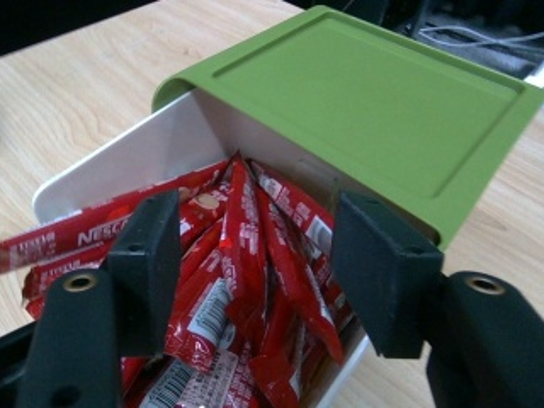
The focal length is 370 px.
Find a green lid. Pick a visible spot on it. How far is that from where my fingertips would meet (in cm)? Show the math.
Where the fingertips would meet: at (249, 225), depth ≈ 11.2 cm
Green lid: at (405, 114), depth ≈ 17.1 cm
Ahead = object depth − fingertip depth = 17.1 − 11.2 = 5.9 cm
Right of the fingertips ≈ 7.7 cm
Down from the fingertips ≈ -4.8 cm
Straight-line distance = √(ahead² + right² + down²) = √(5.9² + 7.7² + (-4.8)²) = 10.8 cm
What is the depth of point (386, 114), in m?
0.170
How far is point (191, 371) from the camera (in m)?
0.124
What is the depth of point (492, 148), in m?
0.151
